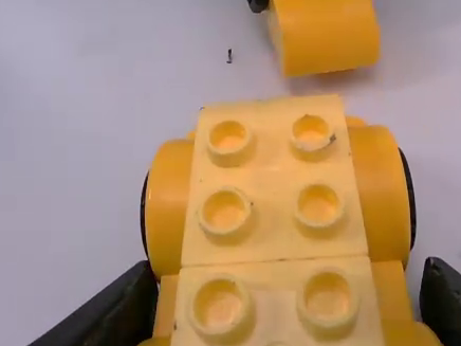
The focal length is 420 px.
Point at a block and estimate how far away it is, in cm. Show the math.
Position in the image: (274, 195)
Edge pixels: (190, 185), (353, 174)
Span in pixels = √((353 - 190)² + (185 - 174)²) = 163 px
True span ≈ 3.1 cm
Depth = focal length · true span / span in pixels = 420 · 3.1 / 163 = 8.0 cm
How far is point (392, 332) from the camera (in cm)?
7.1
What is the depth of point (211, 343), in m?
0.061
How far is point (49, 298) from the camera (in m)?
0.107
